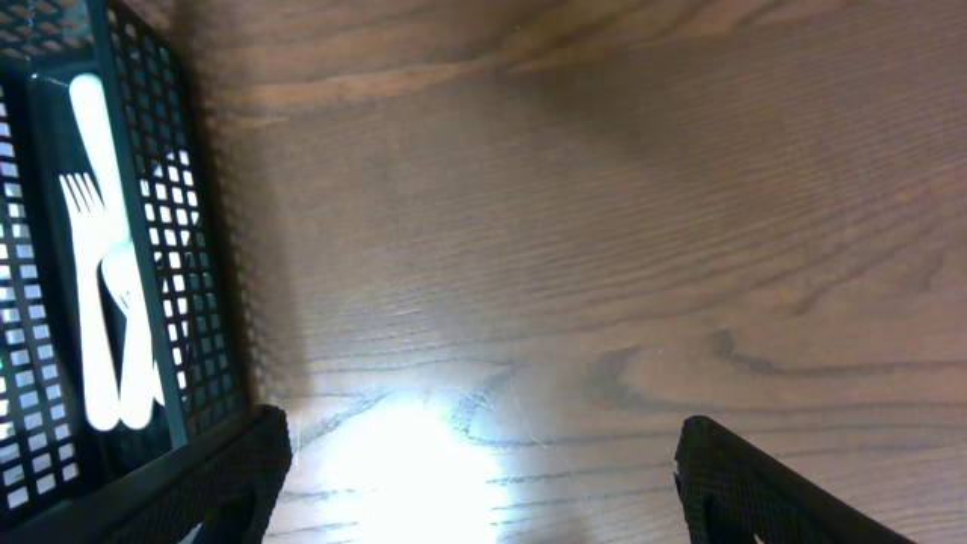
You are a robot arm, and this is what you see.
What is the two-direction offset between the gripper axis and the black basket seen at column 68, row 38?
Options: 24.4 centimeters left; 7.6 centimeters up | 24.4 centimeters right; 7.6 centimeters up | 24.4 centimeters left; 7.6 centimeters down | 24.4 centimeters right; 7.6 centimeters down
24.4 centimeters left; 7.6 centimeters up
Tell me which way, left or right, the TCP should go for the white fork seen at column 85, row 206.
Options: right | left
left
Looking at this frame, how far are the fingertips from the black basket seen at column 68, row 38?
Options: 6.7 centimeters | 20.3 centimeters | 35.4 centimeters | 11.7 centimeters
35.4 centimeters
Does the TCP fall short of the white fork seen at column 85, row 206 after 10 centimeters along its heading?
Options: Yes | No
Yes
